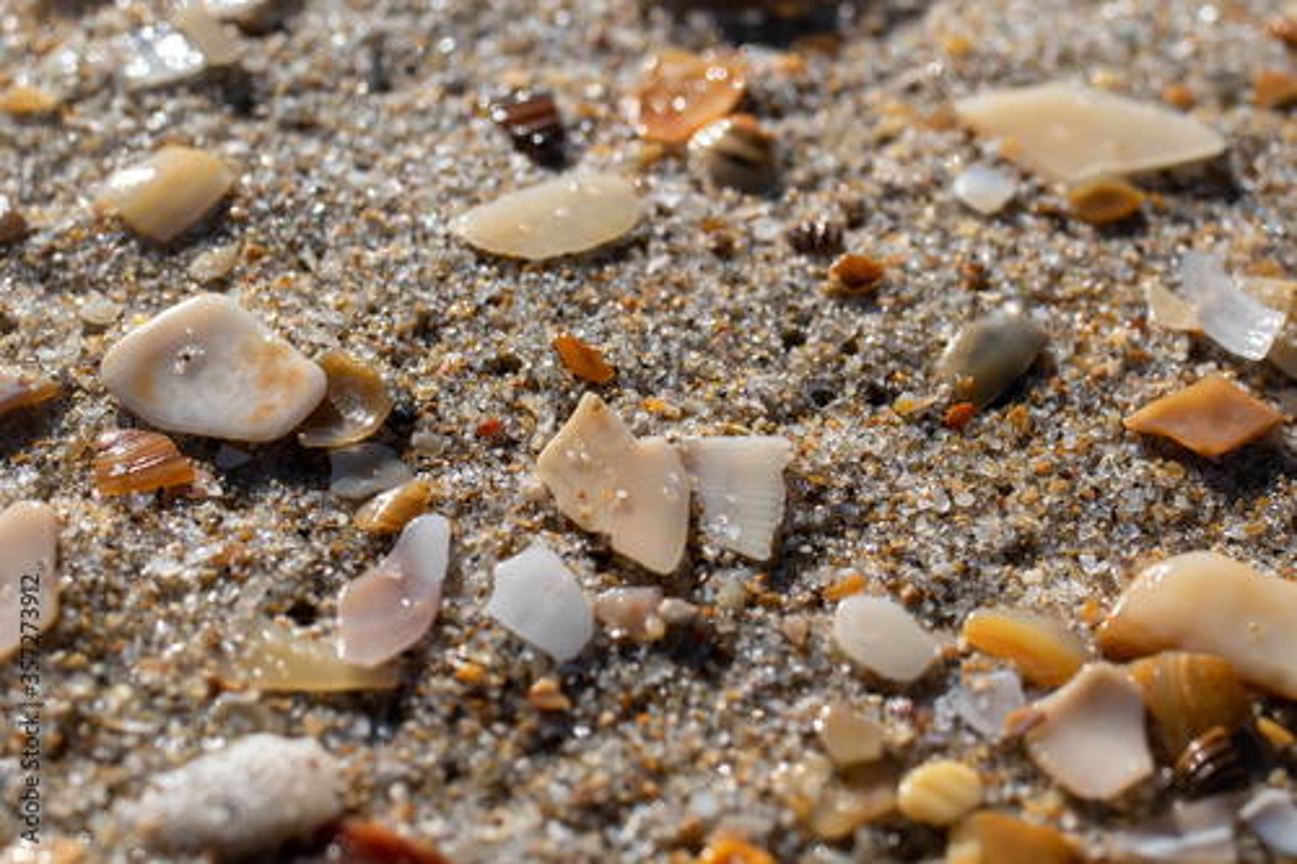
Prompt: Can you tell how far the pebble at (214, 372) is from the camera? (in mm)
Response: 129 millimetres.

Prompt: dist the pebble at (214, 372) to the brown shell fragment at (1207, 416)? (in mm)
Response: 68 millimetres.

Prompt: Estimate the true distance between the white shell fragment at (1085, 131) and the spot at (613, 649). (in mm)
Response: 62 millimetres.

Prompt: From this vantage point, how far off is the spot at (613, 649)? (in mm)
Response: 121 millimetres.

Prompt: Guess how far the brown shell fragment at (1207, 416) is from the lens. (in mm)
Response: 134 millimetres.

Prompt: Let me know the depth of the white shell fragment at (1085, 131). (in mm)
Response: 154 millimetres.

Prompt: How distant is the spot at (193, 115) from the spot at (81, 600)? (in mm)
Response: 47 millimetres.

